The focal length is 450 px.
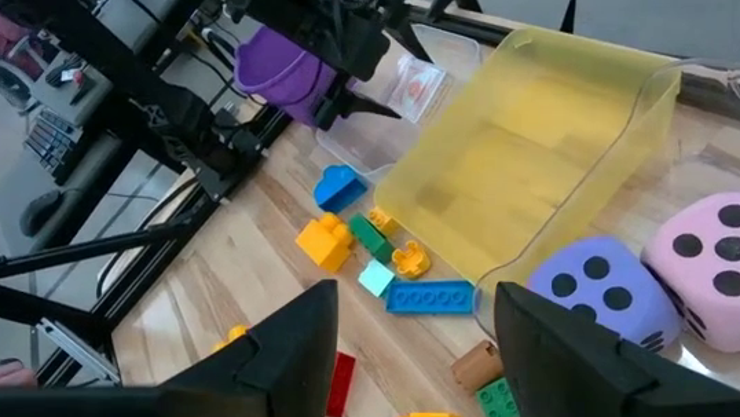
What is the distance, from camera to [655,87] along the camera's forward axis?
1.324 ft

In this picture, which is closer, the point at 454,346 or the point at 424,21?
the point at 454,346

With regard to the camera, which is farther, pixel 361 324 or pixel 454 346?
pixel 361 324

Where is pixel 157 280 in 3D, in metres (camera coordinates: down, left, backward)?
(0.124, 0.366, -0.770)

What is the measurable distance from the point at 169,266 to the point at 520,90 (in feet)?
2.039

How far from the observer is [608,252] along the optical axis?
1.027 ft

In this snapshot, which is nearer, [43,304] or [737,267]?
[737,267]

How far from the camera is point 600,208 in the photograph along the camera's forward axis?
16.15 inches

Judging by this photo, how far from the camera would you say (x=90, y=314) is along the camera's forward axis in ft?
2.477

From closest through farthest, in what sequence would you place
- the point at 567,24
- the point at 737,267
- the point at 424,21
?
the point at 737,267 → the point at 424,21 → the point at 567,24

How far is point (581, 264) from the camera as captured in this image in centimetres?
31.9

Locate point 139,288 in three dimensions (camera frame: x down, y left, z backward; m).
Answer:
(0.138, 0.398, -0.770)

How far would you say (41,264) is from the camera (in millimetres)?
658

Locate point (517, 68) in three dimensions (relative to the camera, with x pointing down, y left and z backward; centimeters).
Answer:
(-16.1, -17.0, -51.5)

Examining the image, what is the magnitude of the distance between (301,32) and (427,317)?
1.023ft

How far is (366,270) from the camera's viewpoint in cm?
51.2

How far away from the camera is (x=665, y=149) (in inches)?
16.16

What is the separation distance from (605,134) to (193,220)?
0.631m

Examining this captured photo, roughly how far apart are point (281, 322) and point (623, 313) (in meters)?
0.283

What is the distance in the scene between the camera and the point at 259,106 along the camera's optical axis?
854 mm

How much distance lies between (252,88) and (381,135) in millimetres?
186

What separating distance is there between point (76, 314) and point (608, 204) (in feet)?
2.617

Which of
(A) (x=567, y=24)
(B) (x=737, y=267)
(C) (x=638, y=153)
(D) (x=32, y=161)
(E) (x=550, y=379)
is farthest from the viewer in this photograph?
(D) (x=32, y=161)
